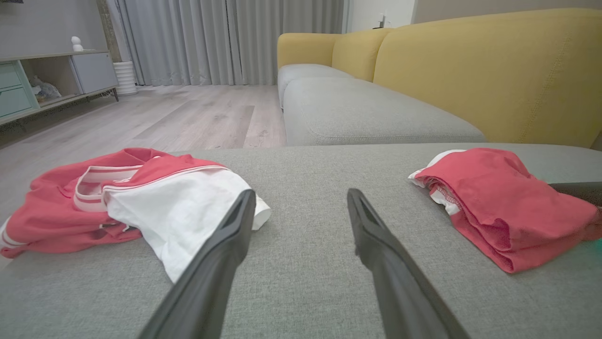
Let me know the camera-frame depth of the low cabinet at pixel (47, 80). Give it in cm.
185.3 cm

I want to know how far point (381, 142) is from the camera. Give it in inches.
24.7 in

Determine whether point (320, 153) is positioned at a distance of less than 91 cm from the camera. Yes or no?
Yes

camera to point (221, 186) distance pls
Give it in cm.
22.9 cm

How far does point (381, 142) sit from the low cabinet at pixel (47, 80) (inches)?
110.8 in

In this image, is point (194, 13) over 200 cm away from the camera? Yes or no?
Yes

